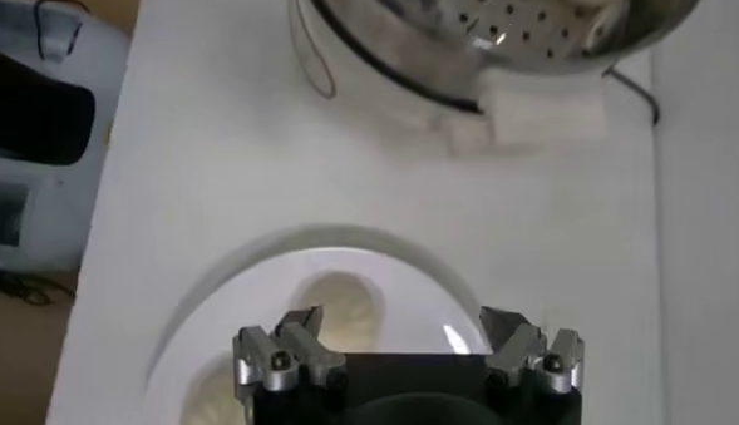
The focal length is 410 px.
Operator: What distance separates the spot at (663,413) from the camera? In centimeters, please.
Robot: The camera is separated from the spot at (663,413) by 42.5 centimeters.
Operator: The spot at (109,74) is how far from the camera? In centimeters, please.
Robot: The spot at (109,74) has a depth from the camera of 89.2 centimeters.
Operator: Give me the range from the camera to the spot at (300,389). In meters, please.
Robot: In this image, the depth of the spot at (300,389) is roughly 0.147 meters.
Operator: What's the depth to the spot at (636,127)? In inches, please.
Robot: The estimated depth of the spot at (636,127) from the camera is 19.1 inches.
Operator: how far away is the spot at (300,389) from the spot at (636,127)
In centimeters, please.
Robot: distance from the spot at (636,127) to the spot at (300,389) is roughly 51.3 centimeters
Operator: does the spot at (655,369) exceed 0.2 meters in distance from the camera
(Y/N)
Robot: Y
